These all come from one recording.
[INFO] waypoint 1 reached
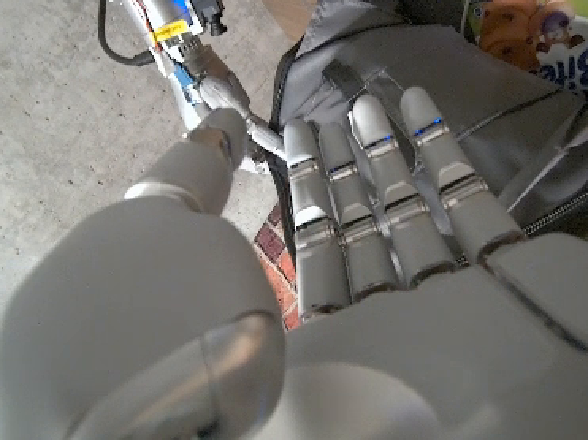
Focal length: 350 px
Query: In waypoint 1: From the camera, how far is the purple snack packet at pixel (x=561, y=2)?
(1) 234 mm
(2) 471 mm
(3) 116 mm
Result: (1)
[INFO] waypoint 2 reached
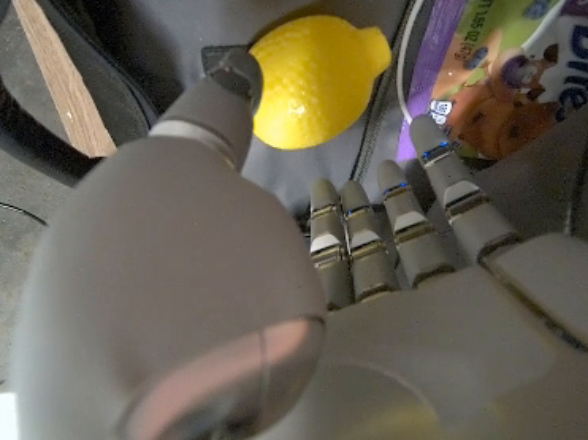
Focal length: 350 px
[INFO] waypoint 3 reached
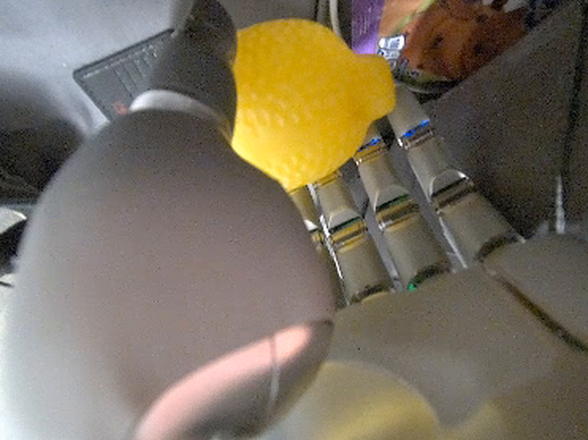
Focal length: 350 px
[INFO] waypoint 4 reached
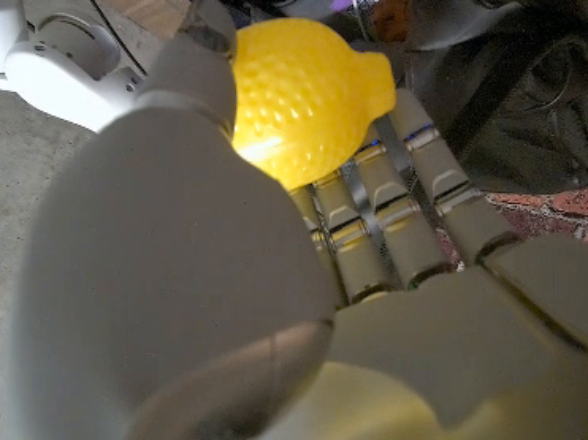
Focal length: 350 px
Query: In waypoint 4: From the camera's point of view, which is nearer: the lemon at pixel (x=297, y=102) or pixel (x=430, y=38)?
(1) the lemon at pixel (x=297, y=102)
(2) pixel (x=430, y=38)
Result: (1)
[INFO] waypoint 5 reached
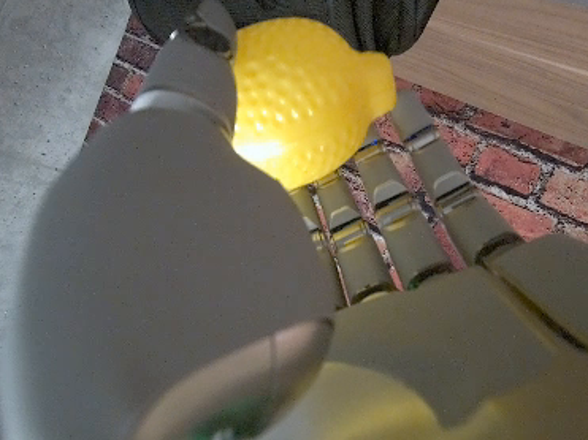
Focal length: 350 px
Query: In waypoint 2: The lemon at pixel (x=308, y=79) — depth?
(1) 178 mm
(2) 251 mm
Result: (1)
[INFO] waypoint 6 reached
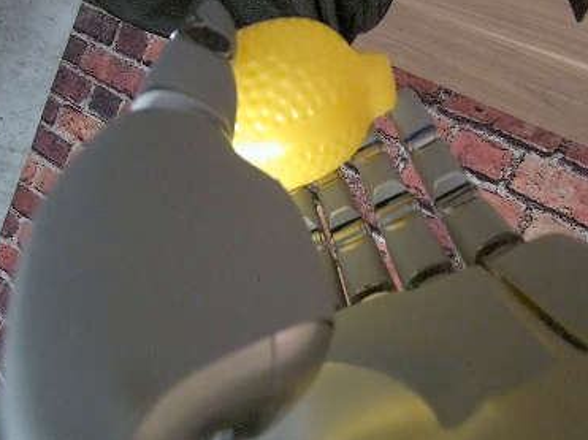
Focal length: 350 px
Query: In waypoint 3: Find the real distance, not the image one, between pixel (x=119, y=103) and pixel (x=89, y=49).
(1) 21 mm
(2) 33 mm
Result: (2)
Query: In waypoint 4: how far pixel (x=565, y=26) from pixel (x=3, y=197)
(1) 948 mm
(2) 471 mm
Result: (1)
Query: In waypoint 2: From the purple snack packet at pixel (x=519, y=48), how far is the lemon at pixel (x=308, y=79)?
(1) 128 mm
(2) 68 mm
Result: (1)
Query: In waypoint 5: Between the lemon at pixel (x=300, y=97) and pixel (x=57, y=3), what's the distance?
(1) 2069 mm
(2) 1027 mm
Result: (2)
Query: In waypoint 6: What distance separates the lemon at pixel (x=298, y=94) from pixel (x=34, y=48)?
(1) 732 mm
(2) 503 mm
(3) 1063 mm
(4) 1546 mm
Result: (3)
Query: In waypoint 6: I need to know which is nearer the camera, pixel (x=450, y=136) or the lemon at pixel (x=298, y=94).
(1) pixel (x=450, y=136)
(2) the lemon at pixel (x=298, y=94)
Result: (2)
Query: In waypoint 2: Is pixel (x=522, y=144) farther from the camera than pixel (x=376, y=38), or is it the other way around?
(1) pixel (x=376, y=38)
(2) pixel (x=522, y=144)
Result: (2)
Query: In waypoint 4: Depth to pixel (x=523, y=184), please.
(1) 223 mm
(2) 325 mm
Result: (2)
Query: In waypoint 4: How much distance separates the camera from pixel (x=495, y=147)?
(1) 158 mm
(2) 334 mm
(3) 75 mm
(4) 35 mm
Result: (2)
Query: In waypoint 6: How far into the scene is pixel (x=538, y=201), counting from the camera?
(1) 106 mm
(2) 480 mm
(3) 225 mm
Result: (2)
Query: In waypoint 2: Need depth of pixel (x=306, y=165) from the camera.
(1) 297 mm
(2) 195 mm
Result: (1)
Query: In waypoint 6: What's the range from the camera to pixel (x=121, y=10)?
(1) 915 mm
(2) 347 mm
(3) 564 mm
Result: (2)
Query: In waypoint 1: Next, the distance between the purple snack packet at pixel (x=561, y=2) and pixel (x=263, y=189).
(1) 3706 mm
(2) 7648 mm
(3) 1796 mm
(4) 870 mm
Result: (4)
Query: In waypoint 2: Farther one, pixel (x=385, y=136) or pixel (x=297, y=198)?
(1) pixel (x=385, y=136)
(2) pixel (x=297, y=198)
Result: (2)
